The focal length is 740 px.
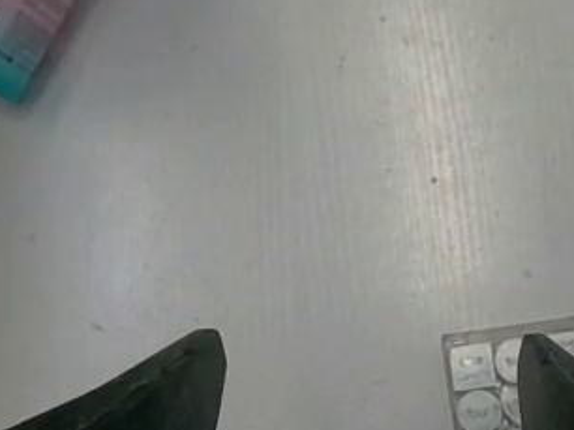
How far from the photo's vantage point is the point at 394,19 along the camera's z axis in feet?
1.227

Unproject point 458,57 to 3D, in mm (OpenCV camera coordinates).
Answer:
(85, -78, 363)

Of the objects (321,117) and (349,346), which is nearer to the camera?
(349,346)

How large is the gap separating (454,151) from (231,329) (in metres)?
0.138

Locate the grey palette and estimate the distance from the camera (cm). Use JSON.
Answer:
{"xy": [501, 404], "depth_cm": 32.3}

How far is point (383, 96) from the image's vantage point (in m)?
0.367

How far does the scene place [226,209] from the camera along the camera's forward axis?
0.372 meters

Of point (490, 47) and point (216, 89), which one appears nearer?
point (490, 47)

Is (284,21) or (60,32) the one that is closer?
(284,21)

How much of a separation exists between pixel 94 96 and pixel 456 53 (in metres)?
0.186

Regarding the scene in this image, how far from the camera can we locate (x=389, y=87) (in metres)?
0.367

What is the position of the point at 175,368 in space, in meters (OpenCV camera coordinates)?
(-0.018, 0.026, 0.125)

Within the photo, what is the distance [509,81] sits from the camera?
35.5cm

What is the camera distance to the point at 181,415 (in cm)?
12.6

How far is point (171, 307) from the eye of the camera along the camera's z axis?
1.205 feet

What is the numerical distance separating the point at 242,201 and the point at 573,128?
0.541ft

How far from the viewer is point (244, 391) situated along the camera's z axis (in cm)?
35.1

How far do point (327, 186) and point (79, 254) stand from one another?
0.420 ft
